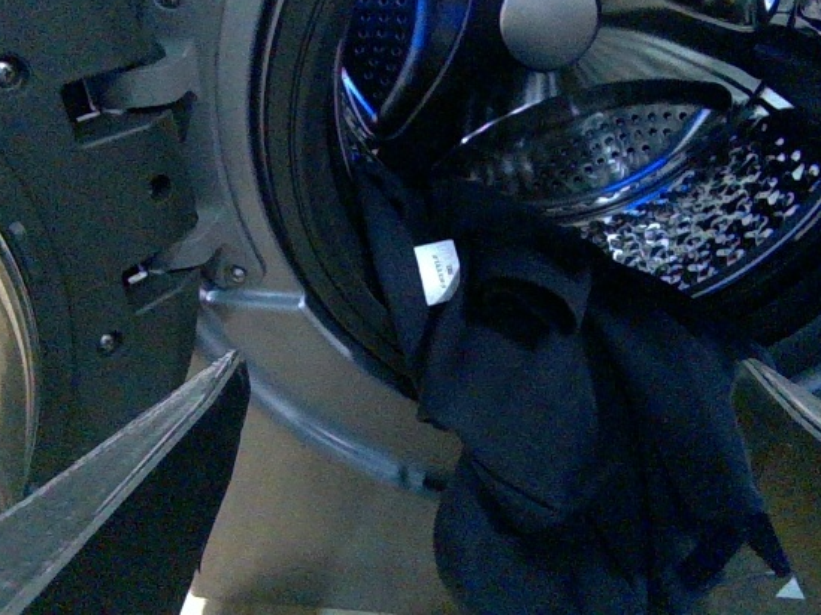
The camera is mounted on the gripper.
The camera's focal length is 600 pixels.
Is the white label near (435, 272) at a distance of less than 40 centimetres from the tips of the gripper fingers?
yes
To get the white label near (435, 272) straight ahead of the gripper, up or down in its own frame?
down
